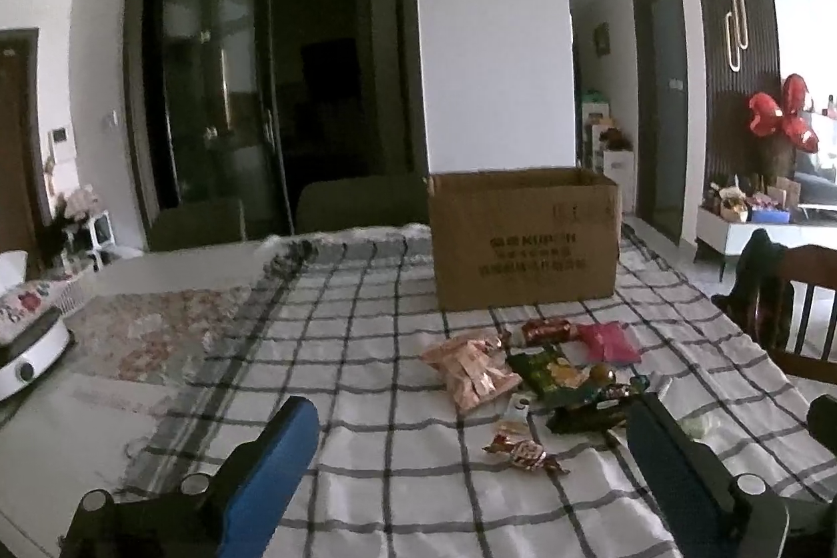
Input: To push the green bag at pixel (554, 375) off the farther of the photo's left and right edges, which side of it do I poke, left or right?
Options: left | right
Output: right
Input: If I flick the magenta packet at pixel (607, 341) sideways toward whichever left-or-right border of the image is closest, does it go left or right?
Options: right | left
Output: right
